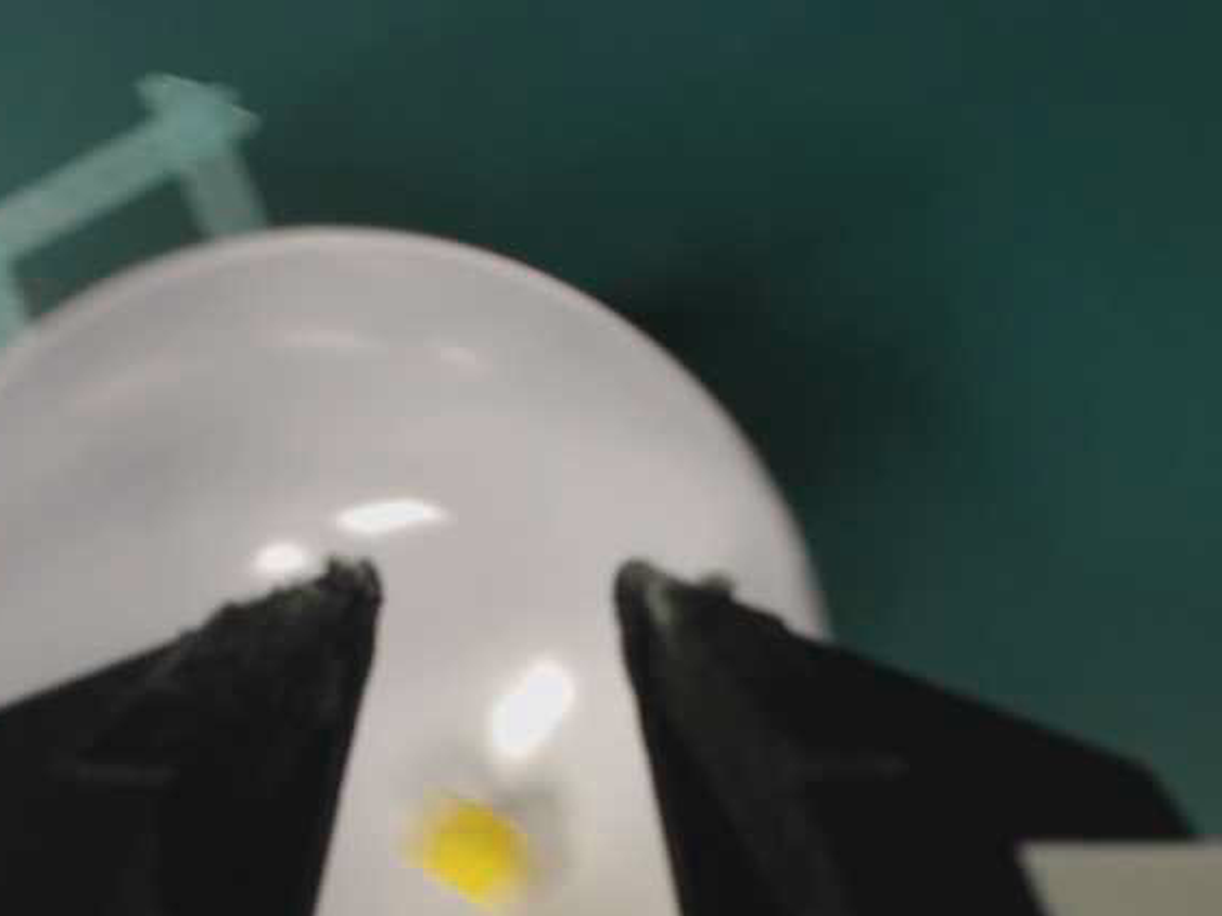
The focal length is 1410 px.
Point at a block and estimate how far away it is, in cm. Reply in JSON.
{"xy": [467, 849], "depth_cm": 26.9}
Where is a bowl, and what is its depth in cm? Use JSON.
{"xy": [161, 435], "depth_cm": 25.1}
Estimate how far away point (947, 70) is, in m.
0.265
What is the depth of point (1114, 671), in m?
0.252
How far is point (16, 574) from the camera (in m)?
0.243
